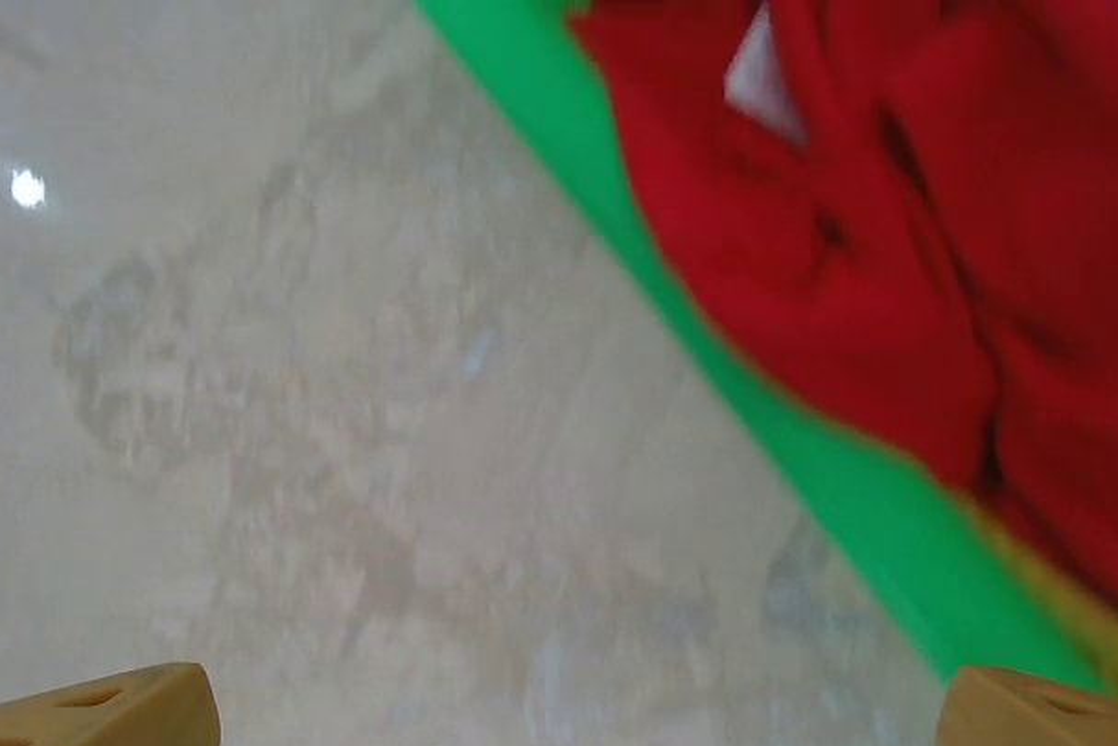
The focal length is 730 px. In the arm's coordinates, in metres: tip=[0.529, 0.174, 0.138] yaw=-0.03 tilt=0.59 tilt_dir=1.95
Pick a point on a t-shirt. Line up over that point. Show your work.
T-shirt: pixel (943, 242)
Going straight down, the gripper lands at: (685, 583)
Error right in the picture ≈ 0.053 m
Error up in the picture ≈ 0.066 m
Picture right, in the arm's axes = (cos(yaw), sin(yaw)) = (cos(-0.03), sin(-0.03)) = (1.000, -0.030)
Picture up, in the arm's axes = (-sin(yaw), cos(yaw)) = (0.030, 1.000)
Move = error right × picture right + error up × picture up = 0.053 × (1.000, -0.030) + 0.066 × (0.030, 1.000) = (0.055, 0.064) m
Goal = tip + move = (0.529, 0.174) + (0.055, 0.064) = (0.584, 0.238) m
Length of the move = √(0.055² + 0.064²) = 0.084 m
Lined up already (within 0.02 m)? 0.084 ≥ 0.02, so no
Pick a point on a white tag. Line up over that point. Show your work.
White tag: pixel (768, 76)
Going straight down, the gripper lands at: (685, 583)
Error right in the picture ≈ 0.027 m
Error up in the picture ≈ 0.105 m
Picture right, in the arm's axes = (cos(yaw), sin(yaw)) = (cos(-0.03), sin(-0.03)) = (1.000, -0.030)
Picture up, in the arm's axes = (-sin(yaw), cos(yaw)) = (0.030, 1.000)
Move = error right × picture right + error up × picture up = 0.027 × (1.000, -0.030) + 0.105 × (0.030, 1.000) = (0.030, 0.104) m
Goal = tip + move = (0.529, 0.174) + (0.030, 0.104) = (0.559, 0.278) m
Length of the move = √(0.030² + 0.104²) = 0.108 m
Lined up already (within 0.02 m)? 0.108 ≥ 0.02, so no
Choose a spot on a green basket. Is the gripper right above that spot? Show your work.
Green basket: pixel (851, 500)
Going straight down, the gripper lands at: (685, 583)
Error right in the picture ≈ 0.037 m
Error up in the picture ≈ 0.025 m
Picture right, in the arm's axes = (cos(yaw), sin(yaw)) = (cos(-0.03), sin(-0.03)) = (1.000, -0.030)
Picture up, in the arm's axes = (-sin(yaw), cos(yaw)) = (0.030, 1.000)
Move = error right × picture right + error up × picture up = 0.037 × (1.000, -0.030) + 0.025 × (0.030, 1.000) = (0.038, 0.024) m
Goal = tip + move = (0.529, 0.174) + (0.038, 0.024) = (0.567, 0.198) m
Length of the move = √(0.038² + 0.024²) = 0.045 m
Lined up (within 0.02 m)? 0.045 ≥ 0.02, so no
